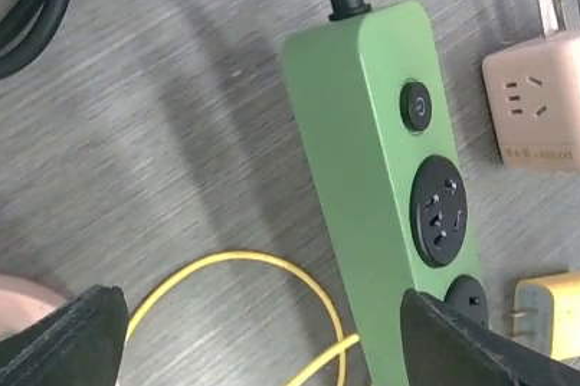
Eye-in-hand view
Question: Starting a slow upward pan at the bottom of the picture, which would a viewer see before the other: the yellow plug or the white adapter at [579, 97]?
a. the yellow plug b. the white adapter
Answer: a. the yellow plug

Question: Swinging the camera to the left, is the white adapter lost from view earlier or later than the middle of the current shot?
a. earlier b. later
Answer: a. earlier

Question: Reading the picture upward from its lower edge, which comes last, the yellow plug or the white adapter?
a. the yellow plug b. the white adapter
Answer: b. the white adapter

Question: Starting at the middle of the photo, does the path to the white adapter head away from or towards the right border?
a. towards b. away from
Answer: a. towards

